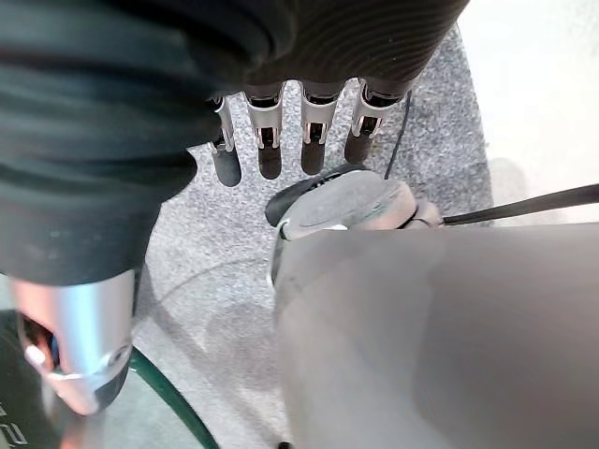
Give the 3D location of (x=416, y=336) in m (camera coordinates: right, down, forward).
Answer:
(0.049, 0.036, 0.111)

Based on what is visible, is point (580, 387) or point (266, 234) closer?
point (580, 387)

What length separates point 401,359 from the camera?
107 mm

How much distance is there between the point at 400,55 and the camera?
7.8cm

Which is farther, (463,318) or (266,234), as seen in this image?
(266,234)

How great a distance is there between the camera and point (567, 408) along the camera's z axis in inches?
2.96

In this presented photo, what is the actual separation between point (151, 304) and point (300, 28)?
0.695m

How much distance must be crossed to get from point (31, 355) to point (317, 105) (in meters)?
0.125

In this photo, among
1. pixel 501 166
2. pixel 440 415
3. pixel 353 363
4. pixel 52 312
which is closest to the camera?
pixel 52 312

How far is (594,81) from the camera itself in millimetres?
477

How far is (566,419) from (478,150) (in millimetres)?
558

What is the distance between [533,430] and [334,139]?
0.501 m

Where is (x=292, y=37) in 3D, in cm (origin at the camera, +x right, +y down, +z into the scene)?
(0.2, -4.3, 6.4)

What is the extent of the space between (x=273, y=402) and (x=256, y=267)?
1.162 feet

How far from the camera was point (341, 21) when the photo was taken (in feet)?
0.213

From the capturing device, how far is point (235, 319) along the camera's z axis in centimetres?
65.2

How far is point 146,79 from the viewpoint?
4.6 cm

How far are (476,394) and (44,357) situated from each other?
4.75 inches

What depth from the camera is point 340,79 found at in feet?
0.283

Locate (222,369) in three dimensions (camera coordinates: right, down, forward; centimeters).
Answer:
(-14.8, 30.8, 70.0)

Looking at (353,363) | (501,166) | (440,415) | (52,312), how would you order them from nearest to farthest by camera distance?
(52,312)
(440,415)
(353,363)
(501,166)

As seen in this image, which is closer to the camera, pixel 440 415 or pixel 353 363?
pixel 440 415

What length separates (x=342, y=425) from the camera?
0.099 meters
